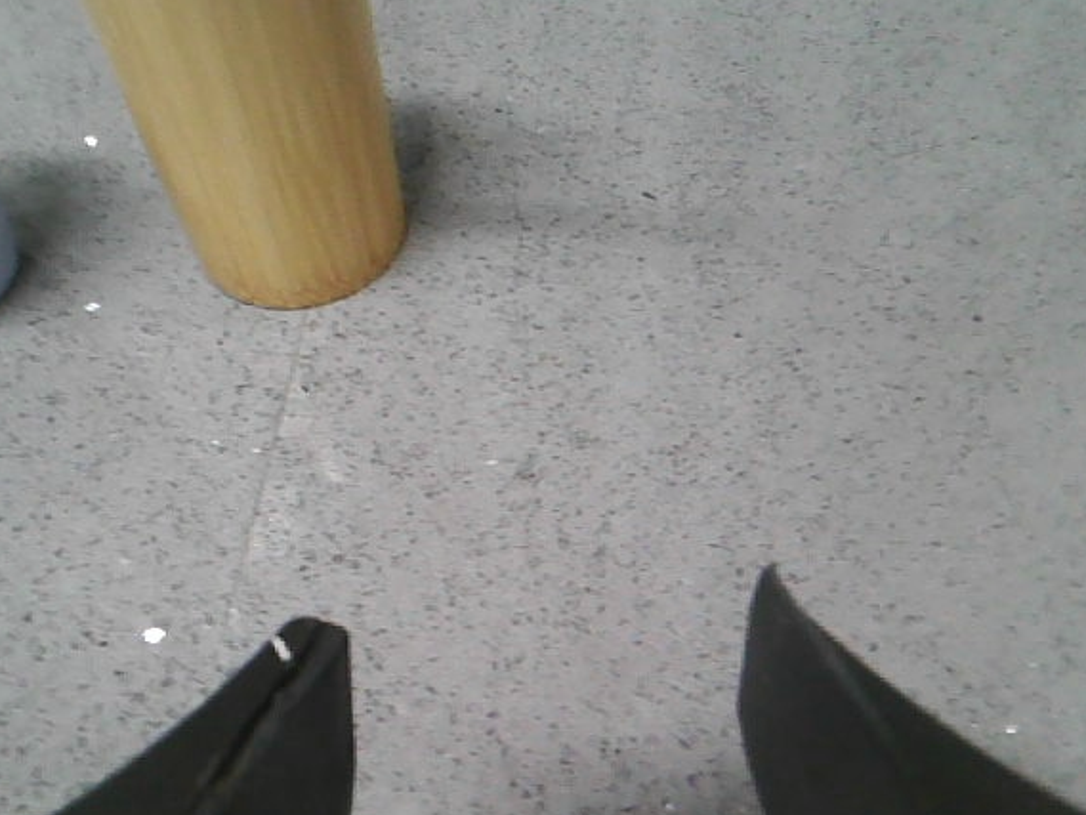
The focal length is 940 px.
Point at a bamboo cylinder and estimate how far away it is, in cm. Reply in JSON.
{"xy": [254, 94], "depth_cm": 26.6}
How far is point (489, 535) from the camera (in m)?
0.29
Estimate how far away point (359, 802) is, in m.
0.25
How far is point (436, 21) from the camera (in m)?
0.43
